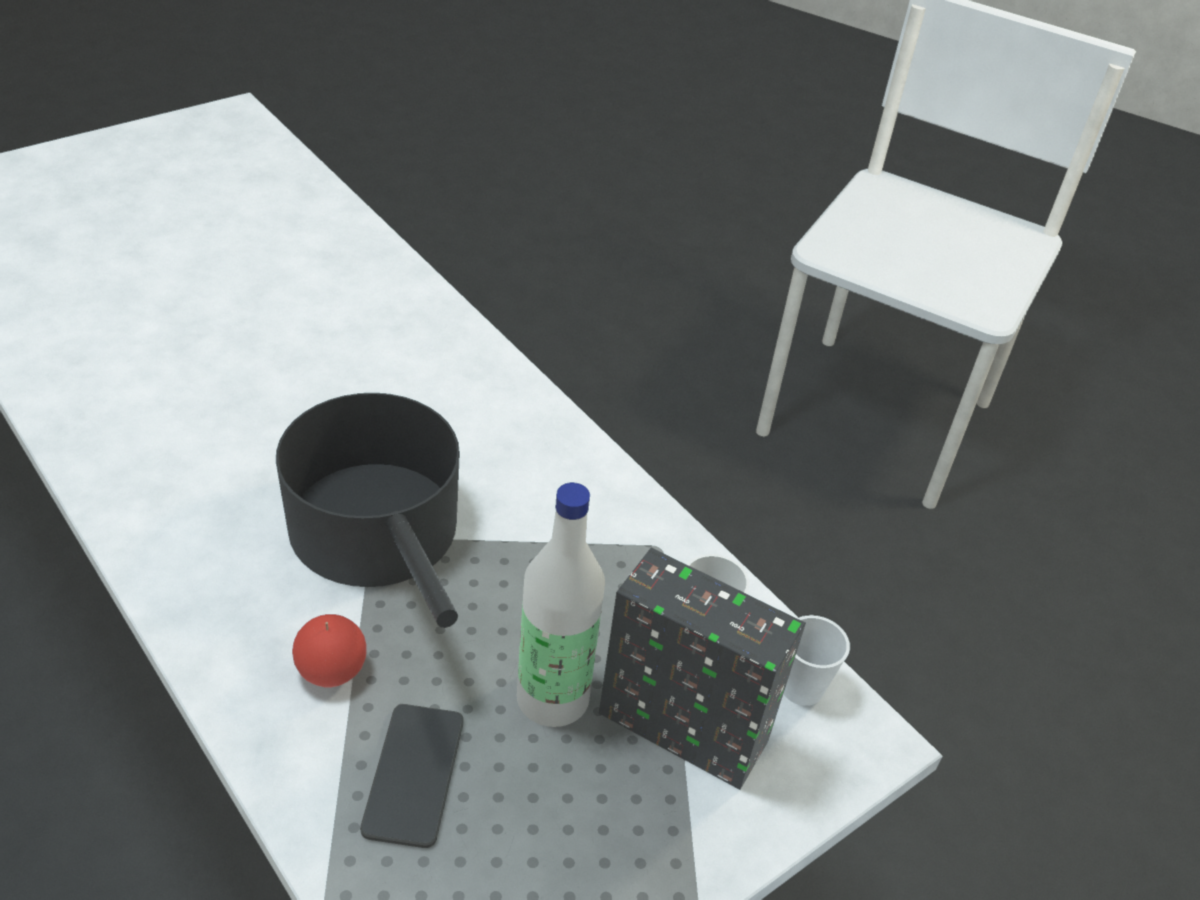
**Question:** Estimate the distance between the camera and the box @ column 697, row 666. (Unit: m)
**Answer:** 1.14 m

**Question:** Is the phone @ column 413, row 776 more in the foreground than the pot @ column 372, row 478?
**Answer:** yep

**Question:** dist the spot at pixel column 630, row 645 to the pot @ column 372, row 478? (Unit: m)
**Answer:** 0.46 m

